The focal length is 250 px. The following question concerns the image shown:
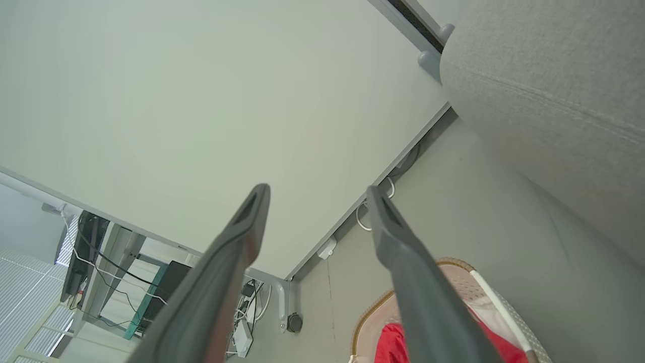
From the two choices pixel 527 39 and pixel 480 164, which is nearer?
pixel 527 39

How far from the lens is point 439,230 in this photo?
63.2 centimetres

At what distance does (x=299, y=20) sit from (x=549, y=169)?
0.581 meters

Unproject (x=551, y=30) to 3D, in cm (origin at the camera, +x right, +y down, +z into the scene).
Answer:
(21.0, -13.5, 21.0)

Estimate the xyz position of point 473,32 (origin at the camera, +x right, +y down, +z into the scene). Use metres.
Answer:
(0.204, -0.197, 0.319)

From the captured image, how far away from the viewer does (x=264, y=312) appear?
122.4 cm

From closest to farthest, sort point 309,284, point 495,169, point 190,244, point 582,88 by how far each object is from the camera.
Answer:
1. point 582,88
2. point 495,169
3. point 190,244
4. point 309,284

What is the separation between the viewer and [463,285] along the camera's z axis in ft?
1.353

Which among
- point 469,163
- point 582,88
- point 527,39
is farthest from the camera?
point 469,163

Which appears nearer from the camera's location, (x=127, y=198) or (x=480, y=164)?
(x=480, y=164)

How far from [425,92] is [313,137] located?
0.348m

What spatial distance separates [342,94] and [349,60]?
3.42 inches

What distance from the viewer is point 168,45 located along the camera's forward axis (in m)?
0.581

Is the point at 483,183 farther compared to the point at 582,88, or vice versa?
the point at 483,183

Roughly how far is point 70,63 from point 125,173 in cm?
31.2

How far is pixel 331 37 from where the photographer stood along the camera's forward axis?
0.611 metres

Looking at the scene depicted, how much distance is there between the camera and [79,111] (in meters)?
0.629

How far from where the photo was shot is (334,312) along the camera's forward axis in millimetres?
804

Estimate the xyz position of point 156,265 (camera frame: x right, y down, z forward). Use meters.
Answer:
(-1.372, 0.723, 2.027)

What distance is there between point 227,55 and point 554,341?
85.7 cm

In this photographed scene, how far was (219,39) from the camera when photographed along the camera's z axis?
1.929 ft

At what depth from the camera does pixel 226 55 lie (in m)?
0.607

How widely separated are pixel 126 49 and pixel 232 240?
29.28 inches
